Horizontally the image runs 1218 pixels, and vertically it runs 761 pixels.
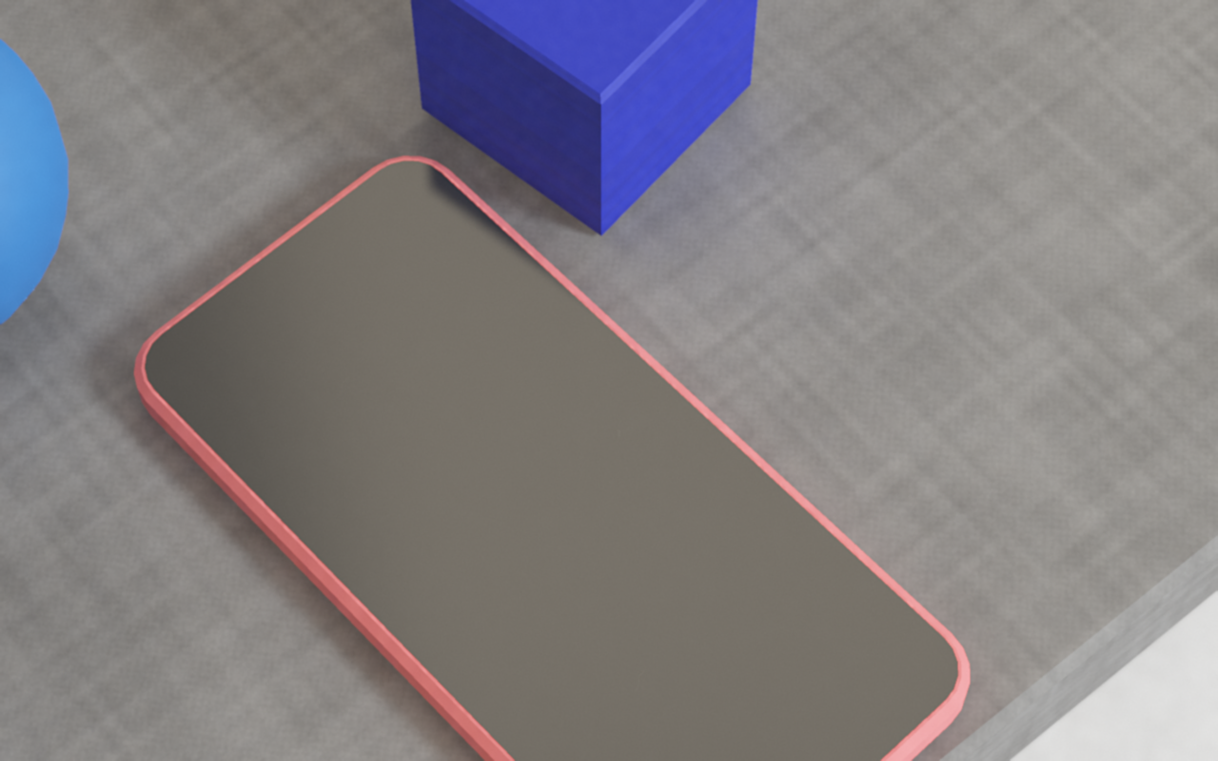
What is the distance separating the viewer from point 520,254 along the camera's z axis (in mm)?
476

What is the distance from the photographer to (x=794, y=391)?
18.58 inches

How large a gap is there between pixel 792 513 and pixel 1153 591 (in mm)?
63

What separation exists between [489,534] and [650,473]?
29 mm

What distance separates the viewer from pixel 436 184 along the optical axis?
1.584 feet

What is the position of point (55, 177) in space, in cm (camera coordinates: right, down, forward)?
(-9.3, -3.4, 45.0)

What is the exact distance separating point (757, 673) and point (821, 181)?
103mm

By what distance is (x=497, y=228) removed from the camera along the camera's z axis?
47.8 cm

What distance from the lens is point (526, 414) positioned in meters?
0.460

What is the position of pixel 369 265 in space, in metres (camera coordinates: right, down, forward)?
(-0.043, -0.020, 0.475)

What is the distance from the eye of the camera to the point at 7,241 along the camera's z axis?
1.442 ft

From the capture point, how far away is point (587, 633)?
0.440m

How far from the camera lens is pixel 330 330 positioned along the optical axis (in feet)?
1.536

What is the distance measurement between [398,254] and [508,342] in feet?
0.088

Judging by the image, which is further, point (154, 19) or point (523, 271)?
point (154, 19)

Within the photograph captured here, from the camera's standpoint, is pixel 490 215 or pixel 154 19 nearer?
pixel 490 215

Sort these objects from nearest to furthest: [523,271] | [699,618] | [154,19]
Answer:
[699,618] < [523,271] < [154,19]

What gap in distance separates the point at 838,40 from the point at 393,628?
0.149 metres

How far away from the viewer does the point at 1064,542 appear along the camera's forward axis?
0.458 metres

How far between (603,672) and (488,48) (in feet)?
0.362

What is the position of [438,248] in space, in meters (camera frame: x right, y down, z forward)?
(-0.030, -0.023, 0.476)

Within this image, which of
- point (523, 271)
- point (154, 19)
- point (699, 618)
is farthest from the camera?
point (154, 19)
